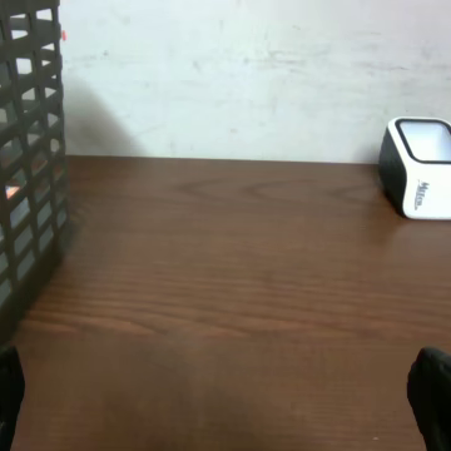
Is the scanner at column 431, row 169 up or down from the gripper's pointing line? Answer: Down.
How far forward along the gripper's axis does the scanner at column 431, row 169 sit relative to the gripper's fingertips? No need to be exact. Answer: 36 centimetres.
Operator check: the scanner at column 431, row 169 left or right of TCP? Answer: Right.
